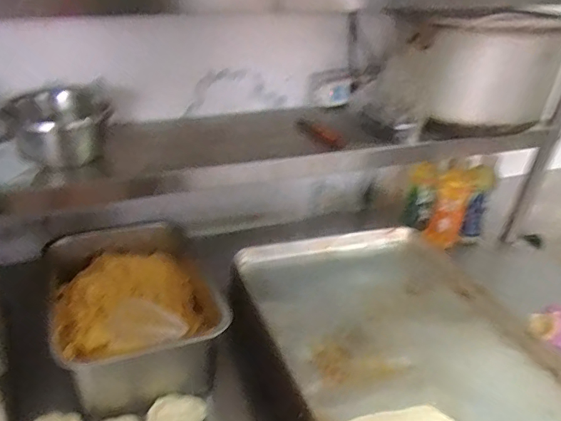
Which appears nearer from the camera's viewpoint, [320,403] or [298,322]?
[320,403]

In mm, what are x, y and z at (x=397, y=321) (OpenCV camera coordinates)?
(192, 186, 827)

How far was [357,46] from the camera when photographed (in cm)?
115.1

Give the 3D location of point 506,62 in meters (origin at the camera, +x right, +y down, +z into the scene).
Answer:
(0.422, -0.274, 1.009)

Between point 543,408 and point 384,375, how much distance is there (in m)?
0.214

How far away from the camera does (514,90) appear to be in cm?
103.3

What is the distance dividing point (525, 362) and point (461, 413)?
16.4 cm

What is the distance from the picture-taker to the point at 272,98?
3.836ft

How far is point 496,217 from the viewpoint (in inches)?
50.30

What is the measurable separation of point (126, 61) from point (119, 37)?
0.219ft

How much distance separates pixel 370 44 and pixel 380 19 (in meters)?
0.053

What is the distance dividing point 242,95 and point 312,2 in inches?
9.39

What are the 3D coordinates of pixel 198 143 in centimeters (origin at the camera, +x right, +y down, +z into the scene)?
(-18.1, -14.5, 108.2)

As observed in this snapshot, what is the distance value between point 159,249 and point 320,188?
50.2cm

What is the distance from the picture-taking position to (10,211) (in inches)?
29.10

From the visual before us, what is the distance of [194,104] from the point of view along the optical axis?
3.540 ft

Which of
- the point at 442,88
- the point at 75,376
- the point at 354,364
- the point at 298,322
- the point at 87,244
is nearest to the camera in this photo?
the point at 75,376

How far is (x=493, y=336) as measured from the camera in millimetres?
821

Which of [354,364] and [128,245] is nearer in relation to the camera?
[354,364]

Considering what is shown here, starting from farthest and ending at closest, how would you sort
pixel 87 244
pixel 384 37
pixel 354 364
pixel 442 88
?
pixel 384 37, pixel 442 88, pixel 87 244, pixel 354 364

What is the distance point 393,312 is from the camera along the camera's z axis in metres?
0.846

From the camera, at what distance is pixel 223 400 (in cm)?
99.6

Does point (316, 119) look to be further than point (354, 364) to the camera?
Yes
